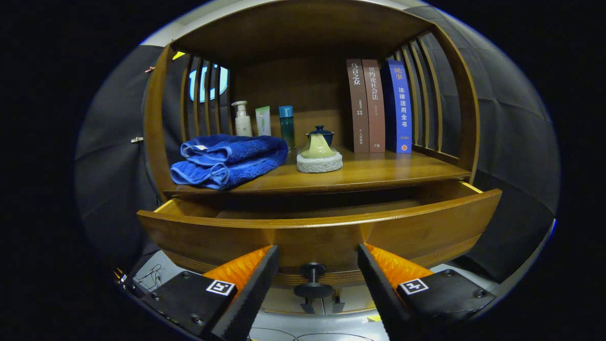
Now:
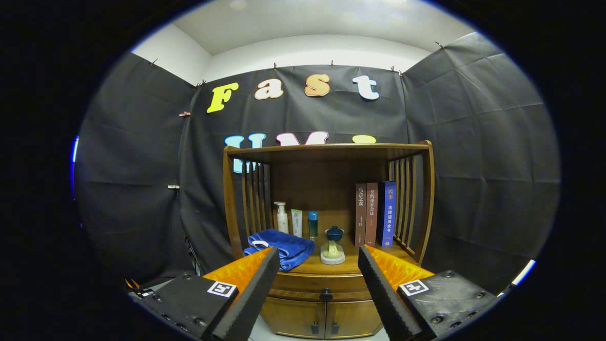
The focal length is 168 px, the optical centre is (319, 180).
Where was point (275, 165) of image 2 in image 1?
[237, 68]
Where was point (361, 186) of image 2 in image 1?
[354, 62]
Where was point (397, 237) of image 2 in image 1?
[416, 142]
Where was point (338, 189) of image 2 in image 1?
[322, 83]
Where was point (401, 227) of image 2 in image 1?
[420, 129]
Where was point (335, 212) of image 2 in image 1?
[320, 112]
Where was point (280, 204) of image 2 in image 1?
[239, 103]
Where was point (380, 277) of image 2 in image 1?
on the gripper
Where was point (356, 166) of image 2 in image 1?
[345, 58]
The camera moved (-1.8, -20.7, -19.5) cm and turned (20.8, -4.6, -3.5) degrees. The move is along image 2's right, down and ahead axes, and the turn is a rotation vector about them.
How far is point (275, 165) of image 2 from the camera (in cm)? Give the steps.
Same point in image 1: (237, 68)
Lens distortion: too large to triangulate
Depth ≈ 75.4 cm
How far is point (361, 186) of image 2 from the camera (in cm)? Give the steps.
Same point in image 1: (354, 62)
Lens distortion: too large to triangulate
Depth ≈ 55.7 cm
